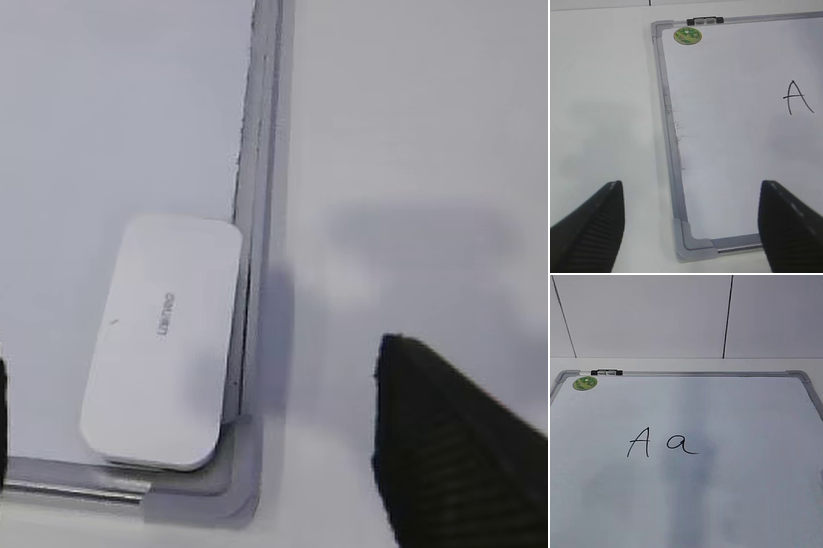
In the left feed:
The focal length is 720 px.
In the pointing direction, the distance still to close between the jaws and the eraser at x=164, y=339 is 0.182 m.
